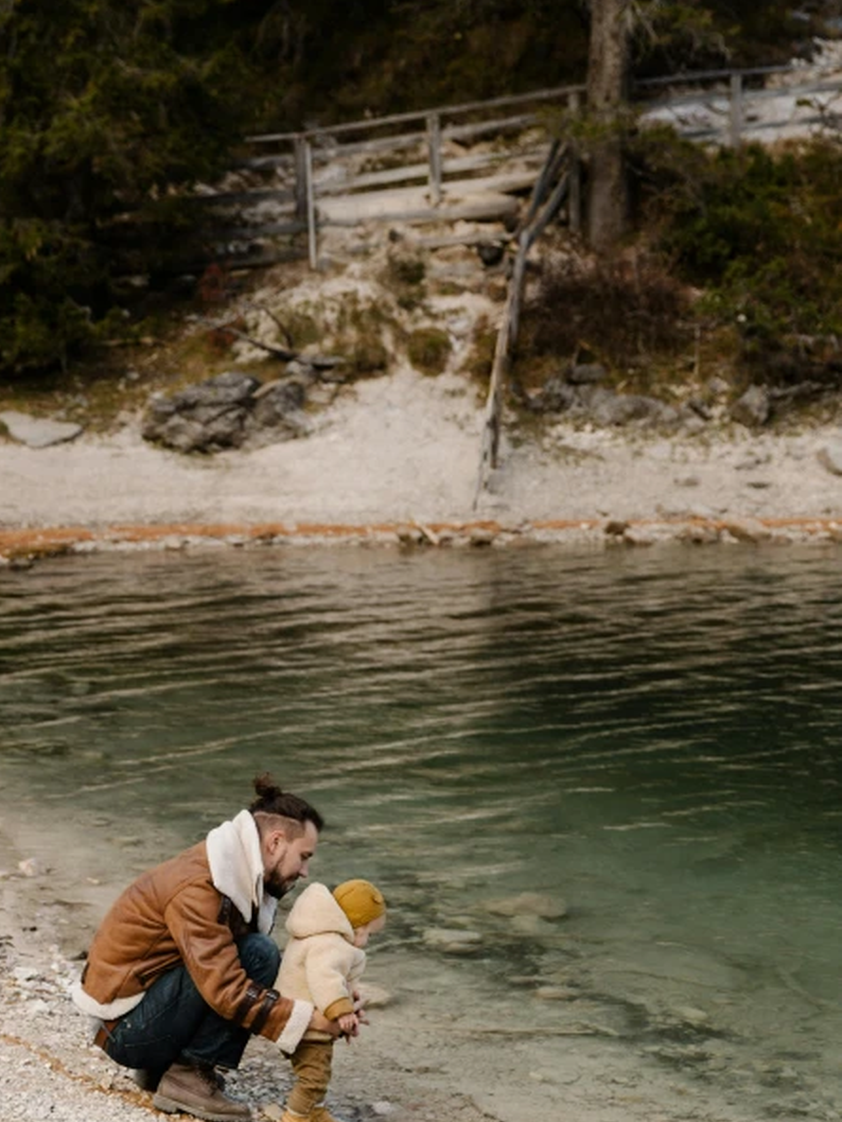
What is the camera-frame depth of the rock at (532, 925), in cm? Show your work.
Edge pixels: (510, 925), (553, 927)
Real size parallel to the image plane ≈ 24.1 cm
Size in pixels = √((553 − 510)² + (927 − 925)²) = 43 px
Focal length ≈ 1620 px
Distance = focal length × real size / size in pixels = 1620 × 24.1 / 43 = 908.0 cm
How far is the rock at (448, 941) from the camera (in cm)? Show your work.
Edge pixels: (422, 938), (482, 943)
Real size parallel to the image plane ≈ 33.0 cm
Size in pixels = √((482 − 422)² + (943 − 938)²) = 60 px
Distance = focal length × real size / size in pixels = 1620 × 33.0 / 60 = 891.0 cm
